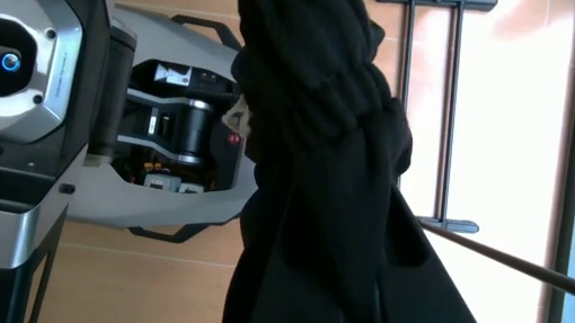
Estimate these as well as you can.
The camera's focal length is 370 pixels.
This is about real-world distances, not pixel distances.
The direct distance between pixel (125, 92) and pixel (144, 37) works out to 580 millimeters.
The direct distance between pixel (456, 176) and pixel (439, 65) works out to 384 millimeters.
The direct distance between pixel (212, 295) and pixel (555, 188) works out to 1237 millimeters.
